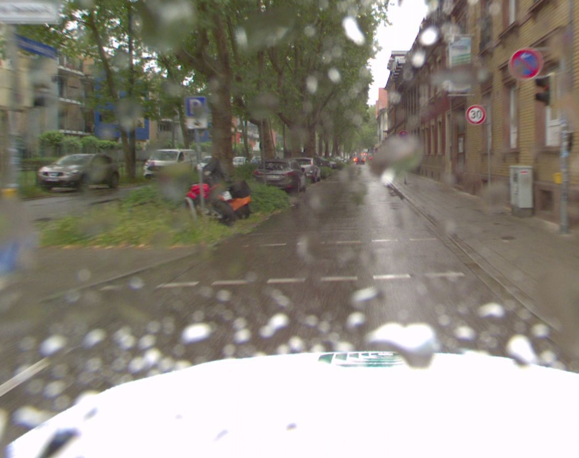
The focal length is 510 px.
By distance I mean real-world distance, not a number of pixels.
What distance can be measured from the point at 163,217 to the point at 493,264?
299 inches

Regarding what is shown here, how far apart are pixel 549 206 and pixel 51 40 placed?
10341mm

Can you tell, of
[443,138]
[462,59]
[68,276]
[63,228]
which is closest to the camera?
[68,276]

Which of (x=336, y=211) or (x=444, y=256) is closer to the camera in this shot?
(x=444, y=256)

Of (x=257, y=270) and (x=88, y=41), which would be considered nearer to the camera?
(x=257, y=270)

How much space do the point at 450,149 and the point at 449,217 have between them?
1239 cm

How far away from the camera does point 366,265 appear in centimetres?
760

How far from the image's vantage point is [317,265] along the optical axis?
7.78m

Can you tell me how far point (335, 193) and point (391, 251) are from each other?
13.7 meters

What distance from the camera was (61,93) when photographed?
27.0 feet

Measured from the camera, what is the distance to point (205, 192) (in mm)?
12567

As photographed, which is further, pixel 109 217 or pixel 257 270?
pixel 109 217

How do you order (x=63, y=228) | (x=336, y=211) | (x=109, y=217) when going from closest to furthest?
(x=63, y=228), (x=109, y=217), (x=336, y=211)

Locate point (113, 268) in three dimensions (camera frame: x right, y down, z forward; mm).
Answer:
(-2629, 548, 8367)

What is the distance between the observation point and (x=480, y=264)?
7354 mm

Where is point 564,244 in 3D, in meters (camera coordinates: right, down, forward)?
(4.48, 0.27, 7.80)

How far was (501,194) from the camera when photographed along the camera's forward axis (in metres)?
14.2

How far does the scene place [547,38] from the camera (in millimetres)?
9907

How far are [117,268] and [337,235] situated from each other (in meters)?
4.32

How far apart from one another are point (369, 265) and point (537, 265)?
2.36 metres

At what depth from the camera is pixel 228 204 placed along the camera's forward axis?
1140 centimetres

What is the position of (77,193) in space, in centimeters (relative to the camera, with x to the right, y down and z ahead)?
(-257, -48, 668)

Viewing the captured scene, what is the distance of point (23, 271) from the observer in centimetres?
658
